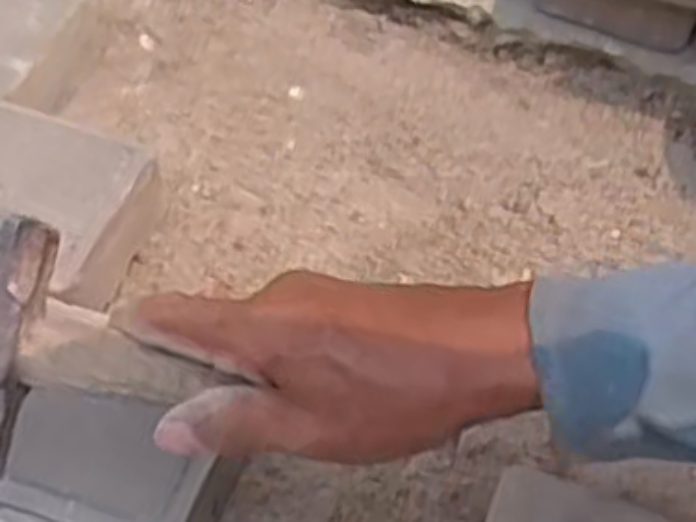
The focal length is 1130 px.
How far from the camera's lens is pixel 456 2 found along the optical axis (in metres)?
0.75

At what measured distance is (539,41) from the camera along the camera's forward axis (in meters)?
0.75

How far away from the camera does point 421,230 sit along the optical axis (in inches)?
27.79

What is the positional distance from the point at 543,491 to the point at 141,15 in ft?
1.45

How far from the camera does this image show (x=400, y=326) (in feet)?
1.36

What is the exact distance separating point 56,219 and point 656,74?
389 millimetres

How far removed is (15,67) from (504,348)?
0.44m

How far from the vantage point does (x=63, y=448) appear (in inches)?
23.08

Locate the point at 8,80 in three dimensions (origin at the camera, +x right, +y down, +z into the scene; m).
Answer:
(-0.207, -0.112, 0.715)

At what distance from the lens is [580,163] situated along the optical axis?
734 millimetres

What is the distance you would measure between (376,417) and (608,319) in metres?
0.09

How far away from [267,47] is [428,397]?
435 mm

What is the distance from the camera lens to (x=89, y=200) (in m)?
0.65

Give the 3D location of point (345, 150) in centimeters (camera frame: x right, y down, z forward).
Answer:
(-0.1, -7.2, 73.7)

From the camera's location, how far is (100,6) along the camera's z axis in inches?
31.68

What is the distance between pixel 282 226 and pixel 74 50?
18.5cm

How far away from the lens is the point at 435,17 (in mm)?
768

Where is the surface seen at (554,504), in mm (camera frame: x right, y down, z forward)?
(101, 118, 562)
